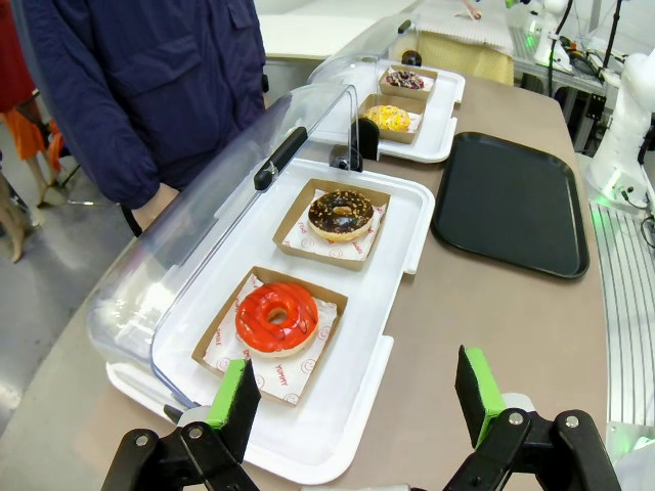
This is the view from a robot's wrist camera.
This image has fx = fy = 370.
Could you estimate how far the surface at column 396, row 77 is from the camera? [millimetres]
830 millimetres
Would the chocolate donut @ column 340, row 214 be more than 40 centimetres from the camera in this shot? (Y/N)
Y
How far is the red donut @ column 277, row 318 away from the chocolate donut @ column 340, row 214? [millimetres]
189 millimetres
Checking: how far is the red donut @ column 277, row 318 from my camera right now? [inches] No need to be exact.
17 inches
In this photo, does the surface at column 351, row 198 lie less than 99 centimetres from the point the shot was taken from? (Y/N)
Y
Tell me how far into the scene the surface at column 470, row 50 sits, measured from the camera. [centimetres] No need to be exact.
104 centimetres
